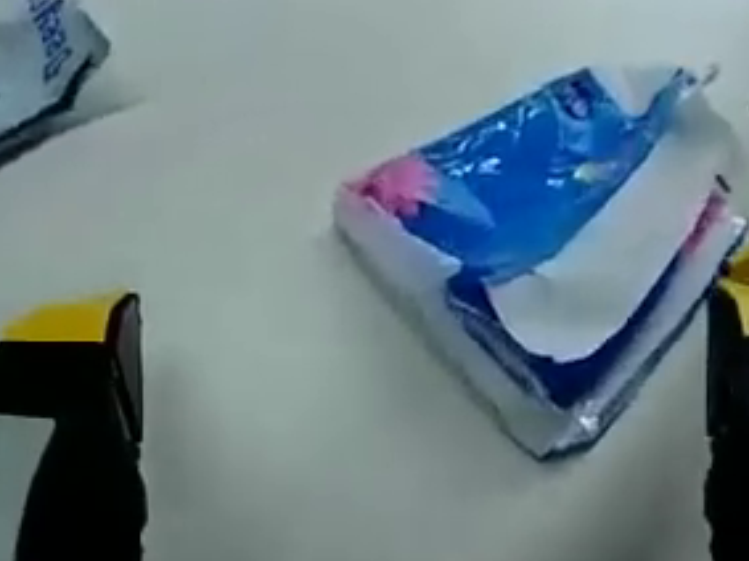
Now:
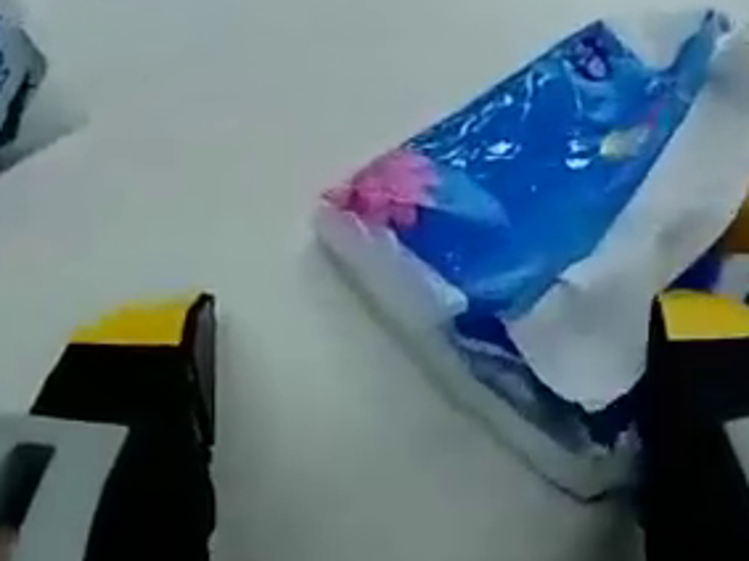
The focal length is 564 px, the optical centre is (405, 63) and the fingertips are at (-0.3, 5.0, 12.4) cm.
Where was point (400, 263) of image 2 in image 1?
[405, 246]
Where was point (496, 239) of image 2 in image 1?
[480, 234]
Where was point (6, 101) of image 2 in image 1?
[67, 76]
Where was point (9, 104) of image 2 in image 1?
[69, 79]
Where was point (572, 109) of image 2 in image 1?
[556, 140]
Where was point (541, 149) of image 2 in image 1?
[525, 168]
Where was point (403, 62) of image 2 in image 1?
[416, 85]
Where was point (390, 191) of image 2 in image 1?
[399, 188]
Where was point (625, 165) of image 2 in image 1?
[594, 187]
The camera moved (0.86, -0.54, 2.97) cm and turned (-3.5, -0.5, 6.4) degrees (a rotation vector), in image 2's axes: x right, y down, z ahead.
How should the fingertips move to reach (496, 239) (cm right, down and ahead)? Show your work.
Same point in image 1: (480, 234)
Lens distortion: small
Corrected for the turn = (480, 234) rotated by (3.5, 0.5, -6.4) degrees = (500, 188)
Parallax in y = 188 − 239 = -51 px
Pixels from centre = 188 − 63 = 125 px
Depth = (focal length × move down − pixels from centre × move ahead) / parallax = (564 × (-0.54) − 125 × 2.97) / (-51) = (-304.56 − 371.25) / (-51) = -675.81 / (-51) = 13.3 cm
Right of the camera ≈ 2.2 cm
Down from the camera ≈ 4.3 cm
Offset = (right, down, depth) − fingertips = (2.2, 4.3, 13.3) − (-0.3, 5.0, 12.4) = (2.5, -0.7, 0.9) cm
Between the fingers? maybe
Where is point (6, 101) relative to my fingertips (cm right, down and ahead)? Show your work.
Same point in image 1: (67, 76)
Lens distortion: too large to triangulate
Depth by eye ≈ 14.8 cm
Right of the camera ≈ -12.9 cm
Down from the camera ≈ 1.2 cm
Offset = (right, down, depth) − fingertips = (-12.9, 1.2, 14.8) − (-0.3, 5.0, 12.4) = (-12.6, -3.8, 2.4) cm
Between the fingers? no
